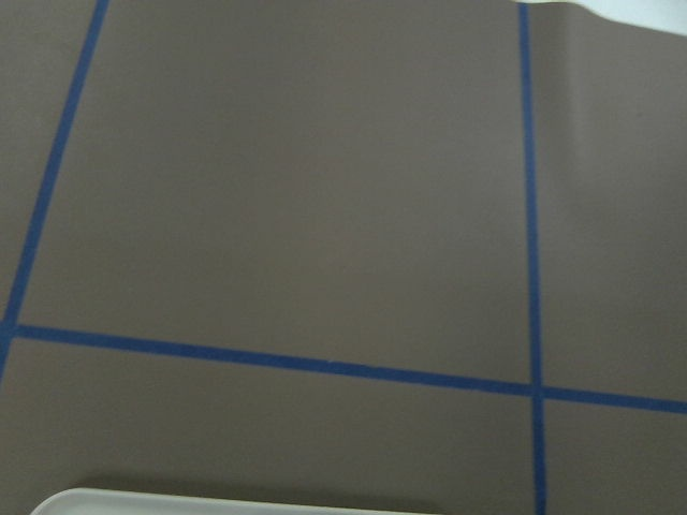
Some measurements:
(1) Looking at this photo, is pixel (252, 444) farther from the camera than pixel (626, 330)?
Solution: no
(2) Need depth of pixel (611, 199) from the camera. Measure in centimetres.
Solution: approx. 46.0 cm
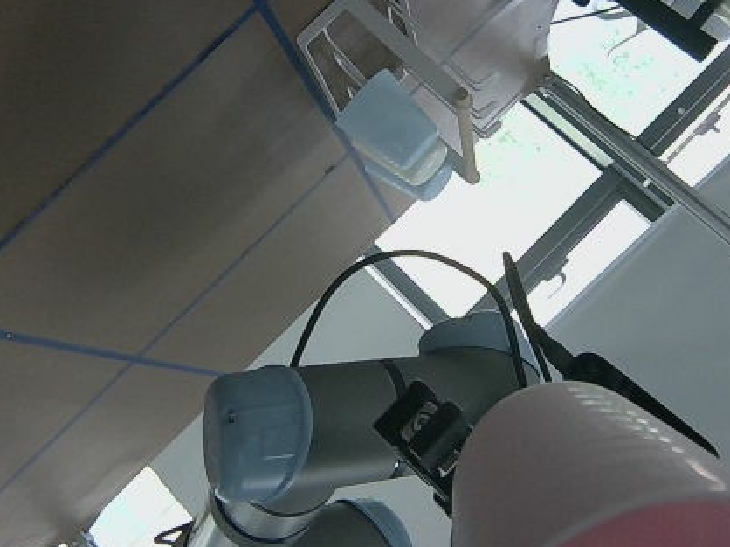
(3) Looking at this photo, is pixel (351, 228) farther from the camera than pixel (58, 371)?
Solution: yes
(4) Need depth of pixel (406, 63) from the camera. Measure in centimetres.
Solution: approx. 76.5 cm
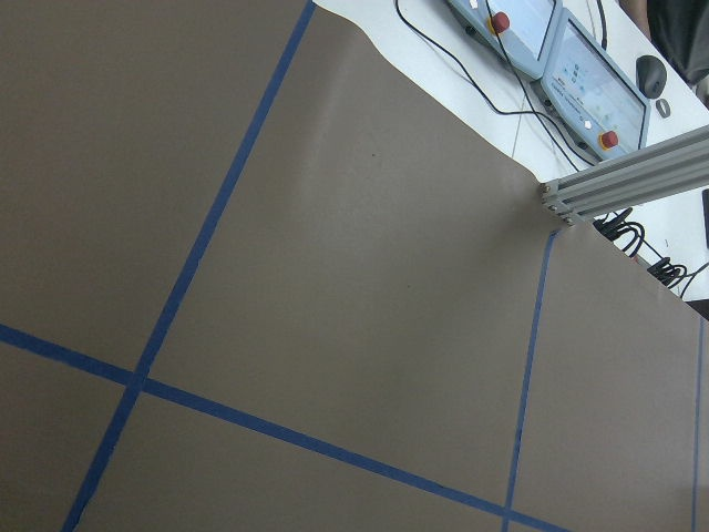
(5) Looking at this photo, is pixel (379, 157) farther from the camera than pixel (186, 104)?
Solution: yes
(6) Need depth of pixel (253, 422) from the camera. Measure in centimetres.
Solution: approx. 40.7 cm
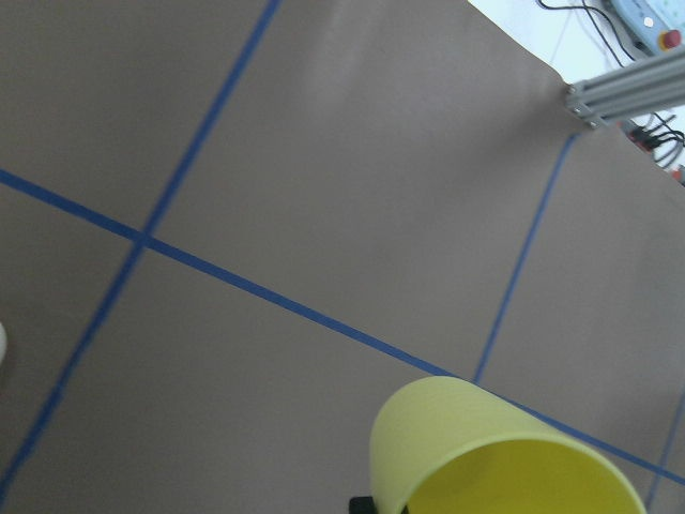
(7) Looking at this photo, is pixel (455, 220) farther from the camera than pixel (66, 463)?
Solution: yes
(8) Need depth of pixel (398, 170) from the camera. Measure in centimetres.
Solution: approx. 53.5 cm
